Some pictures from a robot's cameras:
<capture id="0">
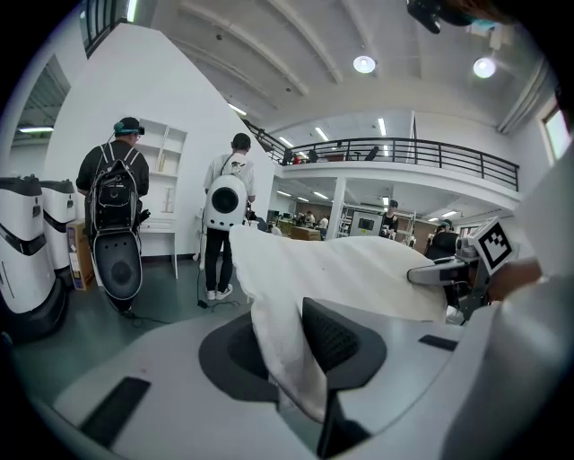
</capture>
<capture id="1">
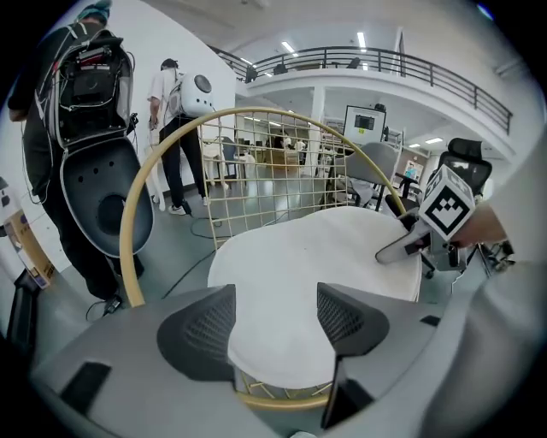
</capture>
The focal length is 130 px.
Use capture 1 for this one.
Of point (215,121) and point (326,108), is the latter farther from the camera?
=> Yes
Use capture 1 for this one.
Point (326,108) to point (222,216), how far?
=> I'd say 4.92 meters.
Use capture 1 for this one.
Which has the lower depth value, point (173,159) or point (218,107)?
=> Should be point (173,159).
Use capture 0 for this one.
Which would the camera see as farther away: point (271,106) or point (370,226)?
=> Point (271,106) is deeper.
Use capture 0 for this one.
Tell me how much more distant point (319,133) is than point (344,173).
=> 2.05 meters, approximately.
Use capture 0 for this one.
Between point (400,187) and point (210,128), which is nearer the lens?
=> Going with point (210,128).
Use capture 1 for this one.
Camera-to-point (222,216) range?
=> I'd estimate 1.24 meters.
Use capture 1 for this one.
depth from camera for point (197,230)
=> Roughly 1.01 meters from the viewpoint.
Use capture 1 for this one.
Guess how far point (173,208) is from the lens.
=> Its depth is about 1.21 meters.
